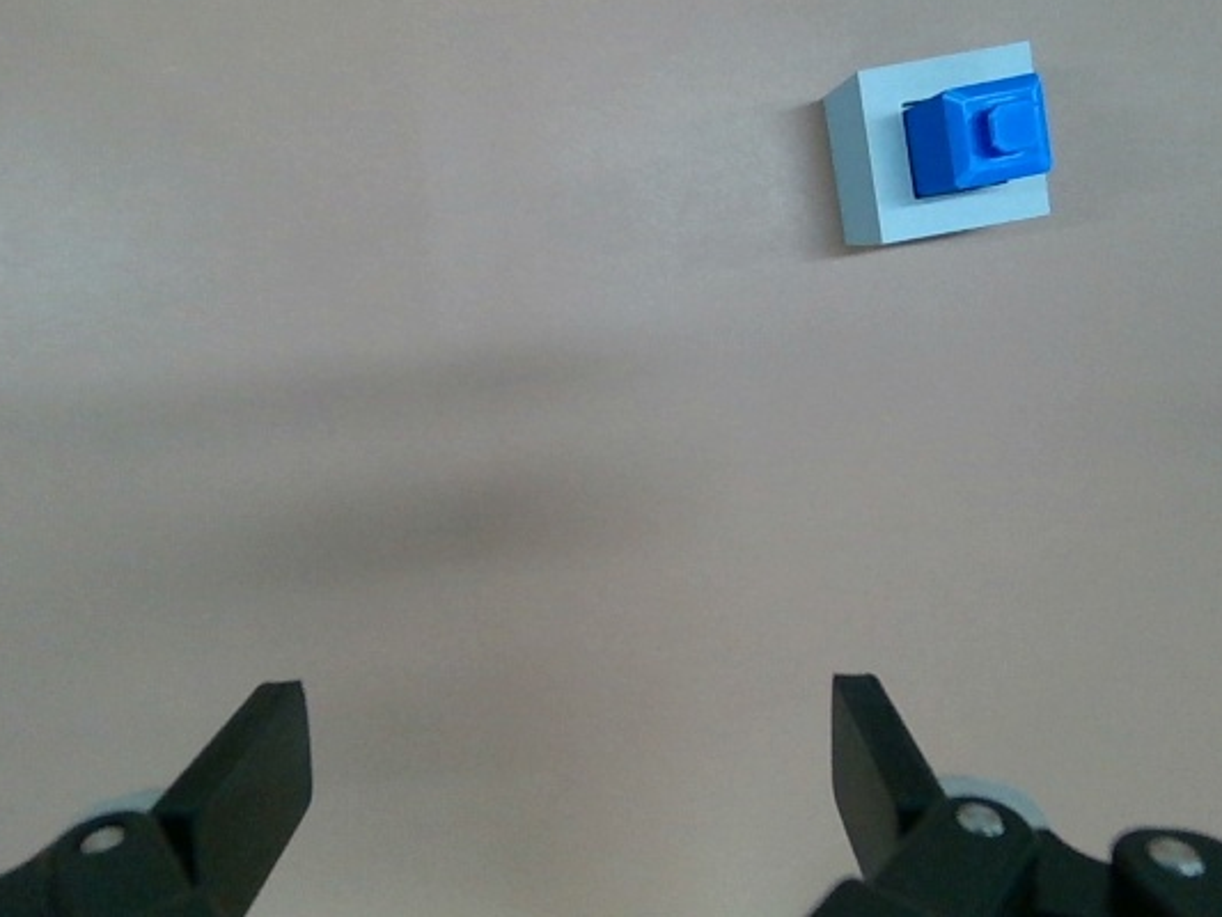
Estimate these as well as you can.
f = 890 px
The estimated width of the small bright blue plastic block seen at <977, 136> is 2.5 inches.
